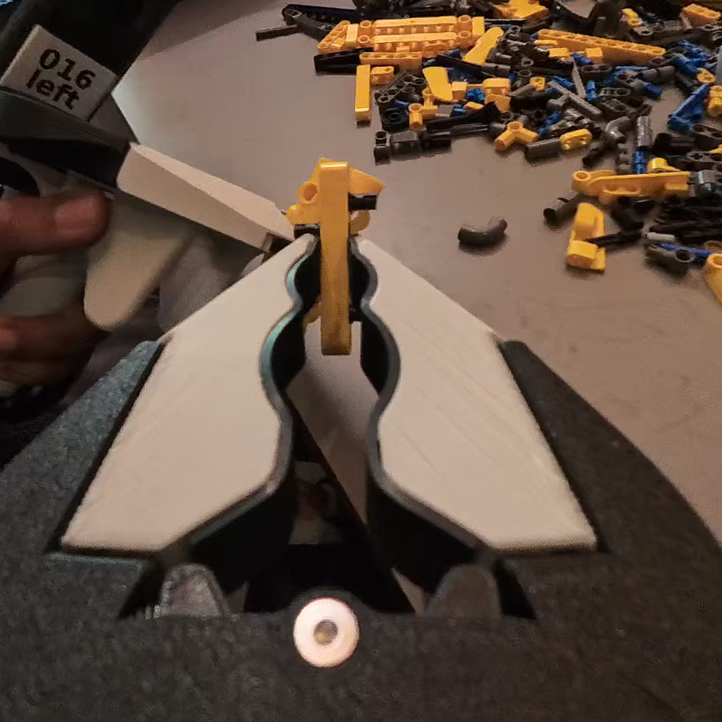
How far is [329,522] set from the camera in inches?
7.11

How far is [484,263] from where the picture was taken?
22.5cm

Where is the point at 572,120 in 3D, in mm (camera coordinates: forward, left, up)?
(261, -106, 122)

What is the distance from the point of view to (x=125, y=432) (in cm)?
7.9

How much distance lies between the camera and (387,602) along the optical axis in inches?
6.67

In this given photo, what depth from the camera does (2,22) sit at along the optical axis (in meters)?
1.091

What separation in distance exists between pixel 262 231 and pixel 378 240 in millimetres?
98

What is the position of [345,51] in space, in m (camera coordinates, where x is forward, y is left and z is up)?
(0.325, 0.009, 0.201)

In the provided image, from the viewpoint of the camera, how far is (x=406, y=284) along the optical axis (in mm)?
111

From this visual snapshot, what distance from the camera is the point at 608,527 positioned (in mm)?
70

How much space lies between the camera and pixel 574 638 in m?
0.061

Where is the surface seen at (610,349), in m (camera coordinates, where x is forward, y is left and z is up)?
(0.196, -0.089, 0.005)

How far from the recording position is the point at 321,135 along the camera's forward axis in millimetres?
291

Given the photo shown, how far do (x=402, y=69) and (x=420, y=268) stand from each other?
168mm
